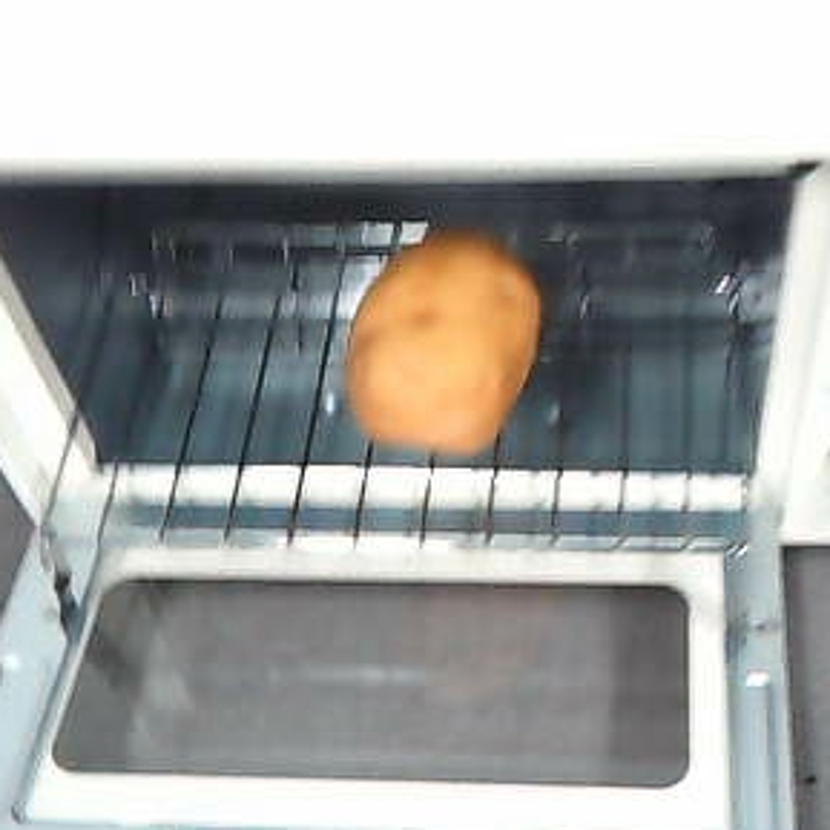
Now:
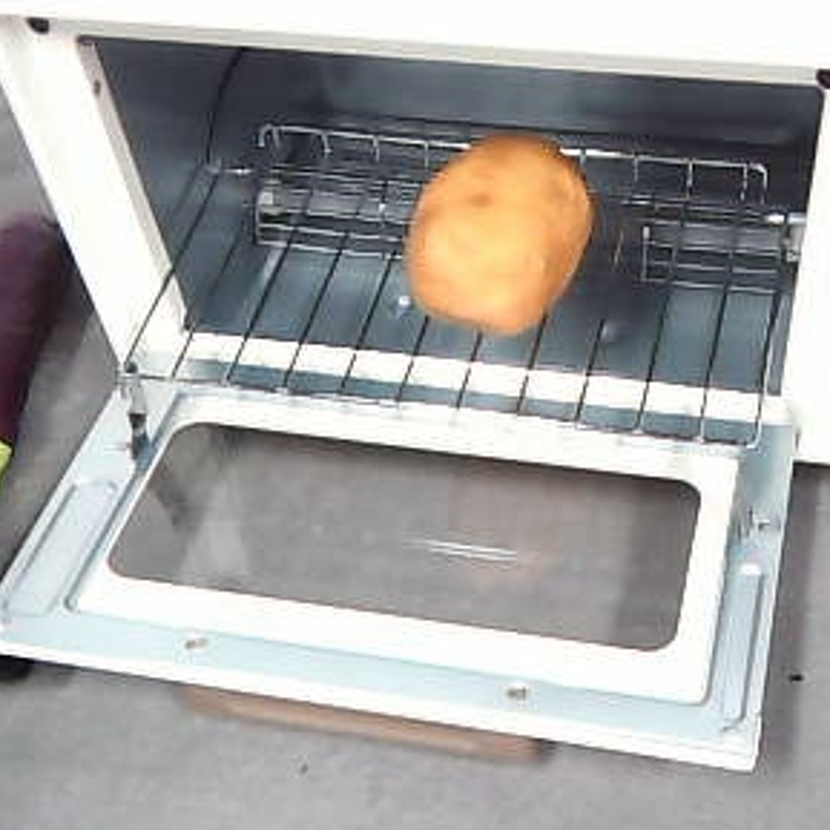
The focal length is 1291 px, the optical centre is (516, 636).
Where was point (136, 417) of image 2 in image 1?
[60, 582]
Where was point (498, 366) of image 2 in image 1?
[457, 472]
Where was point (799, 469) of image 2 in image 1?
[785, 553]
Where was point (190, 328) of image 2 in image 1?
[105, 466]
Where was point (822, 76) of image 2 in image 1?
[797, 167]
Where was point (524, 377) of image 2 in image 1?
[488, 488]
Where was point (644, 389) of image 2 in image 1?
[613, 489]
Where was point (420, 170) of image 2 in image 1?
[336, 260]
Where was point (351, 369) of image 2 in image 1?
[299, 499]
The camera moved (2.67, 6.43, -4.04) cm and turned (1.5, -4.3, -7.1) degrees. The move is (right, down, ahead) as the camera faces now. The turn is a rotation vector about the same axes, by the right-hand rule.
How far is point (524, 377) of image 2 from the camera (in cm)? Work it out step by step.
In image 1: (488, 488)
Lens distortion: small
Without the rotation = (488, 488) rotated by (-1.5, 4.3, 7.1) degrees = (601, 526)
Shift in y = 526 - 377 = 149 px
Pixels from centre = 526 - 636 = -110 px
Depth = (focal length * move down - pixels from centre * move ahead) / shift = (1291 * 6.43 - (-110) * (-4.04)) / 149 = (8301.13 - 444.4) / 149 = 7856.73 / 149 = 52.7 cm
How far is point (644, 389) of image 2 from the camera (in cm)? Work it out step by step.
In image 1: (613, 489)
Lens distortion: small
Without the rotation = (613, 489) rotated by (-1.5, 4.3, 7.1) degrees = (726, 541)
Shift in y = 541 - 389 = 152 px
Pixels from centre = 541 - 636 = -95 px
Depth = (focal length * move down - pixels from centre * move ahead) / shift = (1291 * 6.43 - (-95) * (-4.04)) / 152 = (8301.13 - 383.8) / 152 = 7917.33 / 152 = 52.1 cm
